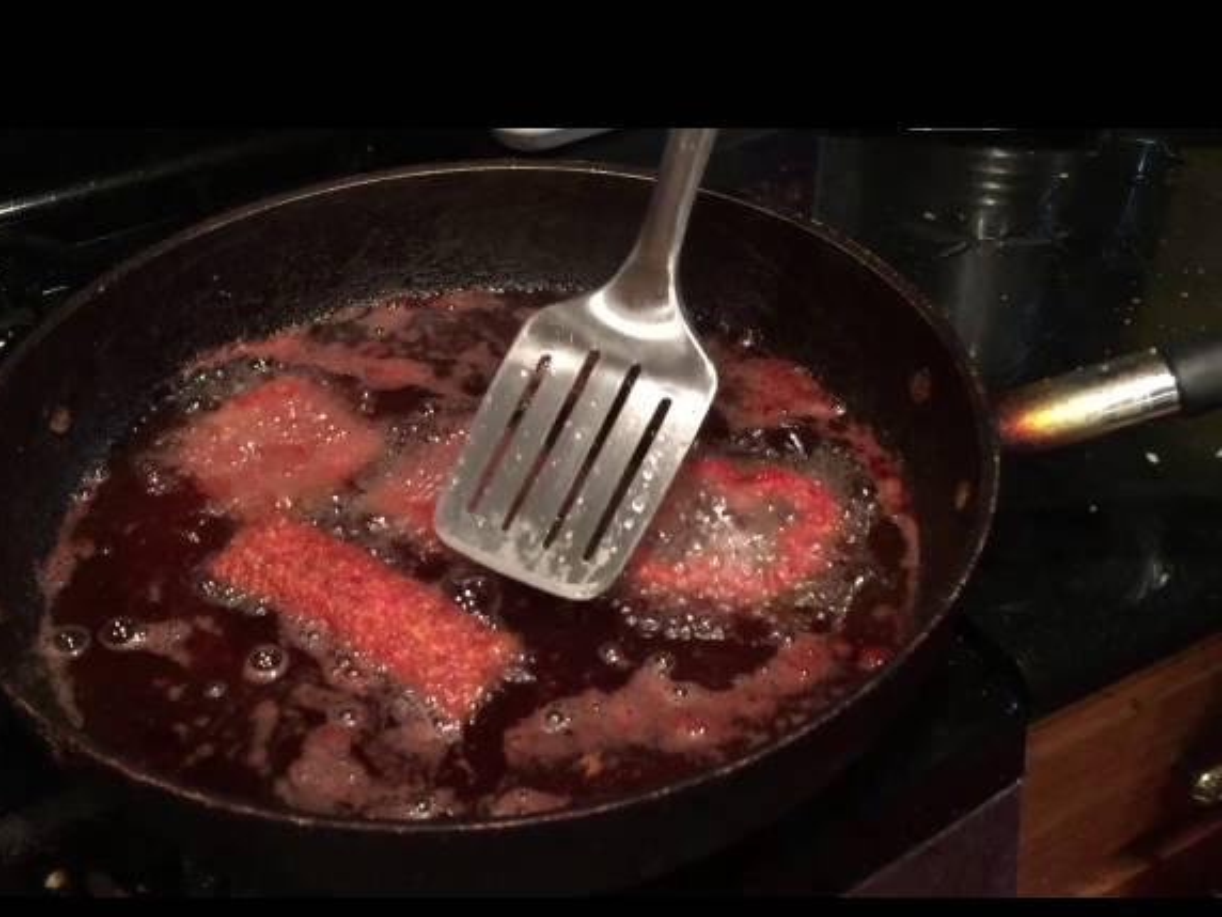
The dark red sauce located at (547, 678) — real length?
It measures roughly 26.2 cm.

Camera distance of the spatula handle located at (665, 223)?
65.1 cm or so.

